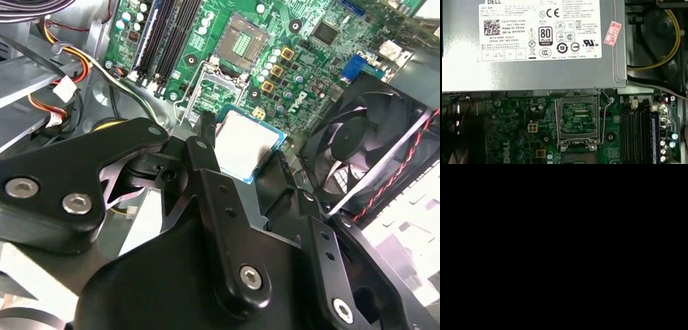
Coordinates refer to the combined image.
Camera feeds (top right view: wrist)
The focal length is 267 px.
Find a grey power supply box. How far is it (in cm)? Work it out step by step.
Position in the image: (526, 25)
Edges: (443, 30), (618, 25)
Span in pixels = sqrt((618 - 443)^2 + (30 - 25)^2) = 175 px
Real span ≈ 11.2 cm
Distance = focal length * real span / span in pixels = 267 * 11.2 / 175 = 17.1 cm
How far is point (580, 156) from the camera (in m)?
0.309
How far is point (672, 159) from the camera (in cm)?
30.5
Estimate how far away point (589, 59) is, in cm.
17.0
